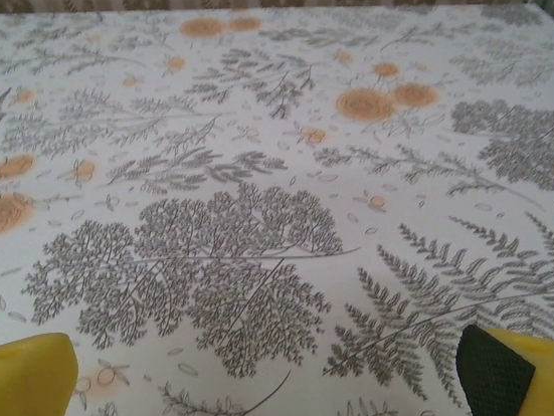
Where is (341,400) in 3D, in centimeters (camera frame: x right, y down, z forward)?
(2.5, 7.5, 15.5)

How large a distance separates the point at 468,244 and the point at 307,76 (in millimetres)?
176

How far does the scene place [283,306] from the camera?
180 millimetres

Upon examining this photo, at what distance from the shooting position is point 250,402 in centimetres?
15.3

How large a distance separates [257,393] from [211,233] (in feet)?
0.273

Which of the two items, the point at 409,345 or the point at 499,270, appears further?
the point at 499,270

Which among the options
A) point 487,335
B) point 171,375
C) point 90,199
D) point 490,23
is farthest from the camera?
point 490,23

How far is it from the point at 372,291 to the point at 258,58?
0.223 m

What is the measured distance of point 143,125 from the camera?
26.5 cm

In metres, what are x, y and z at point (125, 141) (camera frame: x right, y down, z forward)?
(-0.100, -0.044, 0.254)

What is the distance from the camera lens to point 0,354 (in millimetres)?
77

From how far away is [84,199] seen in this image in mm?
220

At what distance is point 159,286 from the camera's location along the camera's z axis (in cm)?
18.5

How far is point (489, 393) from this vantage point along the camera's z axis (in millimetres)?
85

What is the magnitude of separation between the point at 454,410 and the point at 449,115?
198mm

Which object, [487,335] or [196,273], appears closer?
[487,335]

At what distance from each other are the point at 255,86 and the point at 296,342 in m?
0.199

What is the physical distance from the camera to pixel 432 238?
207 millimetres

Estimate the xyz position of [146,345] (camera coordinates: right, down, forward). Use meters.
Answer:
(-0.056, 0.059, 0.167)

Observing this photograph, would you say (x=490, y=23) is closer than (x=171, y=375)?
No

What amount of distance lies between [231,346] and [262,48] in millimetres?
260

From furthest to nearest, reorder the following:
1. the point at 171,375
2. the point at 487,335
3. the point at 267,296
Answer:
the point at 267,296
the point at 171,375
the point at 487,335

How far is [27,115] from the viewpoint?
0.271 m
